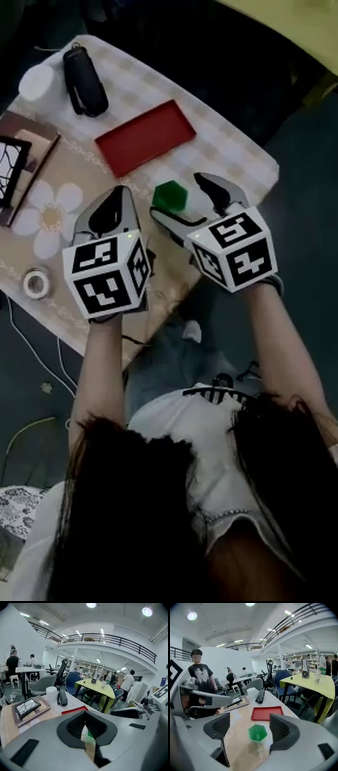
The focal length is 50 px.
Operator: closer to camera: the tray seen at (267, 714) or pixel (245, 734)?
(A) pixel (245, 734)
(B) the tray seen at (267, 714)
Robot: (A) pixel (245, 734)
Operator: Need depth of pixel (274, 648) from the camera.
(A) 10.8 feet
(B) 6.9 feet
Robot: (A) 10.8 feet
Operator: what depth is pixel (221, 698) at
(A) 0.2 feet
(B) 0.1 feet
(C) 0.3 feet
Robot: (C) 0.3 feet
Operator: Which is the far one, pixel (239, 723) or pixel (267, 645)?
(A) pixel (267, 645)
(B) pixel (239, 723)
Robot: (A) pixel (267, 645)
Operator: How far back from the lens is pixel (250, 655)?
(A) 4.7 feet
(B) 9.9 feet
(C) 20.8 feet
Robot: (B) 9.9 feet
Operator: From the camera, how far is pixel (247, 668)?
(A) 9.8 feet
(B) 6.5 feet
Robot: (A) 9.8 feet
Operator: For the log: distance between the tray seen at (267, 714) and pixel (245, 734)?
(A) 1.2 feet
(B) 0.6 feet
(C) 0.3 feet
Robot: (B) 0.6 feet
